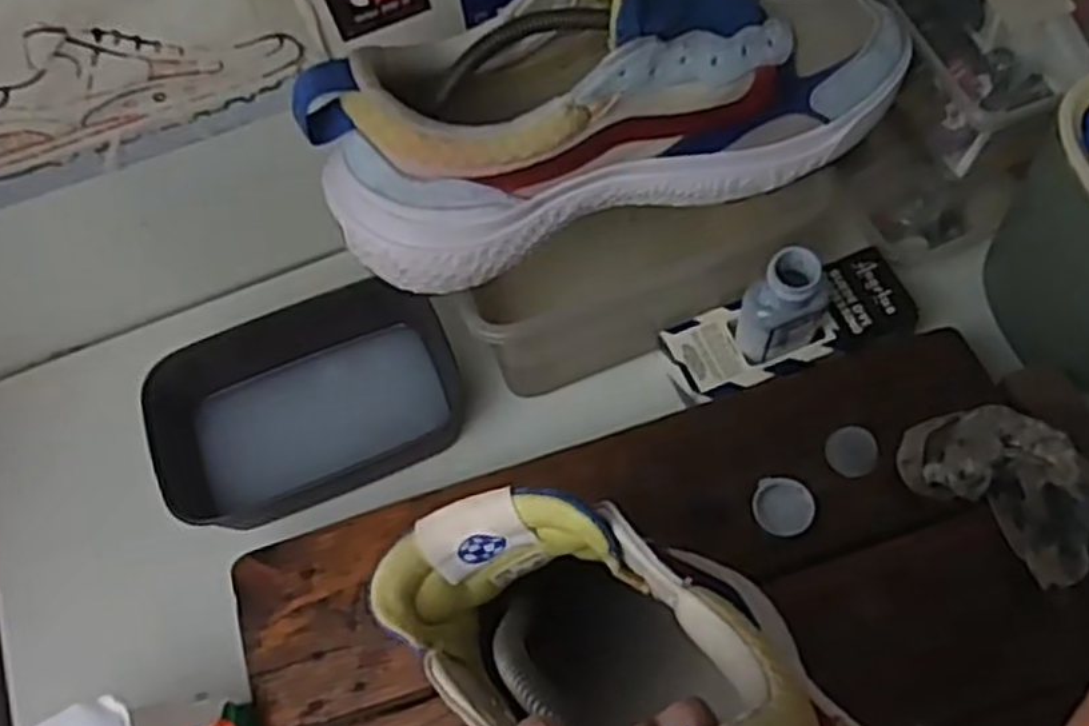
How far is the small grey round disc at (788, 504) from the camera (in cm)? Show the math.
Edge pixels: (751, 508), (817, 508)
True size ≈ 3.3 cm
Size in the image = 817 − 751 = 66 px
Focal length ≈ 940 px
Distance from the camera = focal length × true size ÷ size in the image = 940 × 3.3 ÷ 66 = 47.0 cm
